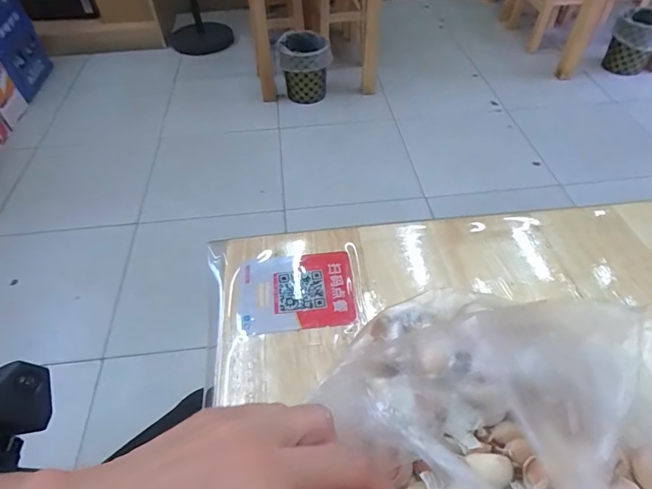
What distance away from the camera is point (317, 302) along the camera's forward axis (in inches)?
12.94

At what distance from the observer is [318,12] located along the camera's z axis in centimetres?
222.6

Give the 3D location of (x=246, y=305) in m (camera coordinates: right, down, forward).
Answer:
(-0.061, 0.047, 0.326)

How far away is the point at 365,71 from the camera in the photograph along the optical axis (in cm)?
197.0

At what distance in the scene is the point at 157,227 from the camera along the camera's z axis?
156.5 cm

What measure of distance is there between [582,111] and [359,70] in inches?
45.99

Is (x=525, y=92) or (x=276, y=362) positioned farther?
(x=525, y=92)

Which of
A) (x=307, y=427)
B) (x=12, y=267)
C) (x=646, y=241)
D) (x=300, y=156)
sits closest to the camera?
(x=307, y=427)

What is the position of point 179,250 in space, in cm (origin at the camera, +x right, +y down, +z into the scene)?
(-54.6, 2.4, 156.8)

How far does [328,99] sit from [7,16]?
5.365ft

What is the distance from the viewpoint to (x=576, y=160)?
2091 millimetres

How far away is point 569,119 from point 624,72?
400 mm

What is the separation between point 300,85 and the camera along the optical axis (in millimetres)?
1979

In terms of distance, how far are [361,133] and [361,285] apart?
1734 millimetres

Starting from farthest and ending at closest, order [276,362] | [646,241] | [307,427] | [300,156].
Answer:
[300,156]
[646,241]
[276,362]
[307,427]

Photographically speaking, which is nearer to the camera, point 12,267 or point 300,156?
point 12,267

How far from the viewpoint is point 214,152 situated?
1.760m

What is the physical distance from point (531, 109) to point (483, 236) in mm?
2038

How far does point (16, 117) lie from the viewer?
2.096 m

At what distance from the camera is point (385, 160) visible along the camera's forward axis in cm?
197.4

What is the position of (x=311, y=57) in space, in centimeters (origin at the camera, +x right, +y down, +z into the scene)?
(-6.3, -82.2, 185.3)

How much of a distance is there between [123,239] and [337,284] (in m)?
1.435

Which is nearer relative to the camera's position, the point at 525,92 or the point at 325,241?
the point at 325,241
